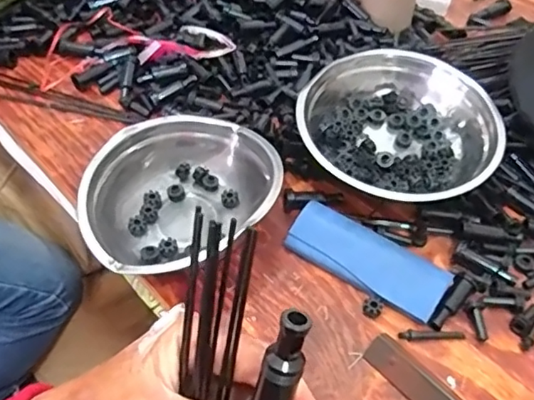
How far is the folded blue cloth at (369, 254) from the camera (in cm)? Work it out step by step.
Edges: (294, 219), (441, 299)
Actual span ≈ 16.8 cm
Apparent span = √((441 - 294)² + (299 - 219)²) = 167 px
Focal length ≈ 560 px
Distance = focal length · actual span / apparent span = 560 · 16.8 / 167 = 56.3 cm
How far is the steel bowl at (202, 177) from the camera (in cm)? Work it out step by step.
Edges: (77, 191), (281, 191)
Actual span ≈ 21.2 cm
Apparent span = 281 - 77 = 204 px
Distance = focal length · actual span / apparent span = 560 · 21.2 / 204 = 58.2 cm
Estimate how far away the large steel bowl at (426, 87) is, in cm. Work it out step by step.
Edges: (296, 126), (505, 126)
Actual span ≈ 23.8 cm
Apparent span = 505 - 296 = 209 px
Distance = focal length · actual span / apparent span = 560 · 23.8 / 209 = 63.8 cm
